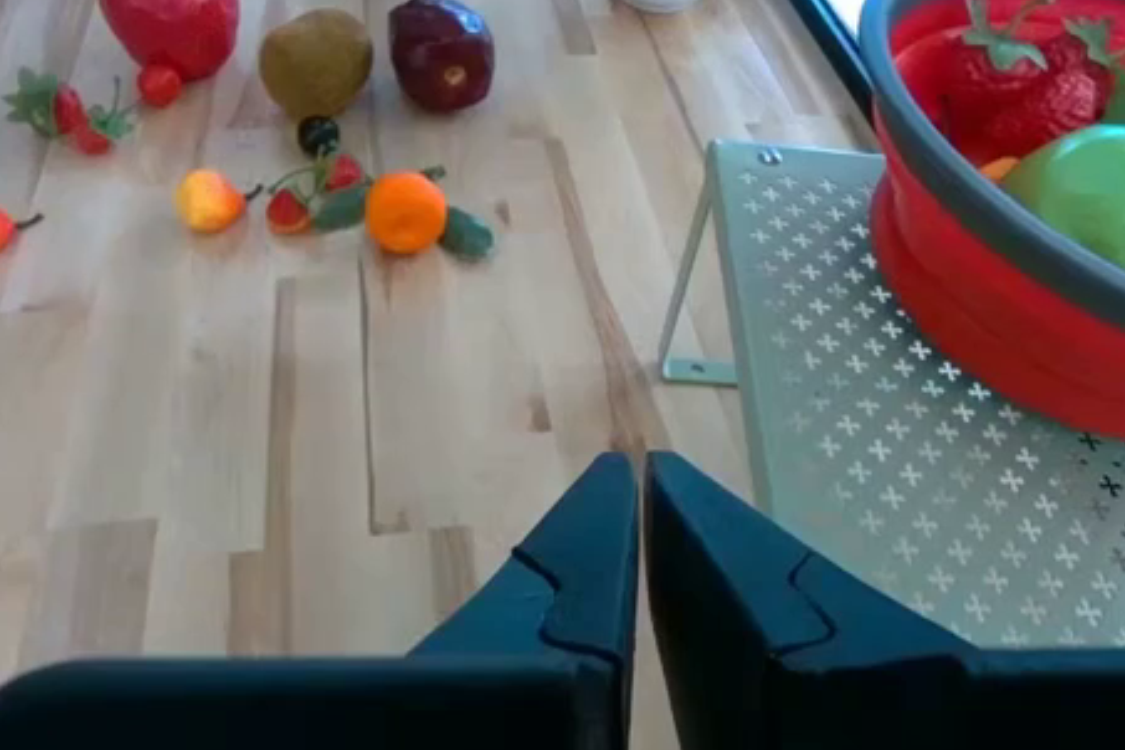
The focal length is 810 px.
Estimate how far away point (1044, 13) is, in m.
0.287
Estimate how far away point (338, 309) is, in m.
0.419
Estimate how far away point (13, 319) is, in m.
0.392
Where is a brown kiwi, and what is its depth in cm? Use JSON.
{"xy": [316, 60], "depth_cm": 47.7}
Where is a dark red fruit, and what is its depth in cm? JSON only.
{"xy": [440, 45], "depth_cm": 48.6}
